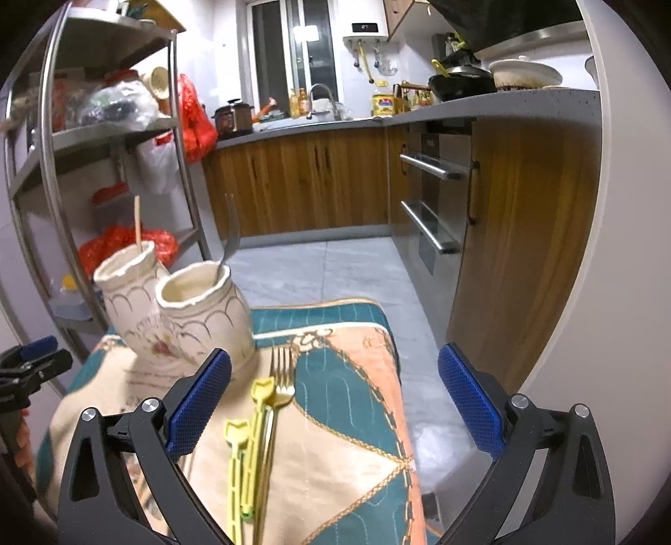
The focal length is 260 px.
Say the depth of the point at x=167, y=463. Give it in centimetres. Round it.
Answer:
4 centimetres.
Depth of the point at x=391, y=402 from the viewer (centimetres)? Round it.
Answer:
20 centimetres.
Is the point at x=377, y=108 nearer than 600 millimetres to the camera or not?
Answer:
No.
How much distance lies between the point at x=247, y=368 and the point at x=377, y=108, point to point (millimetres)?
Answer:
1801 millimetres.
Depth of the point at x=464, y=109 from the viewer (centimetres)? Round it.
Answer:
40 centimetres.
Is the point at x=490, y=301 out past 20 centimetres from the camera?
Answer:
Yes.
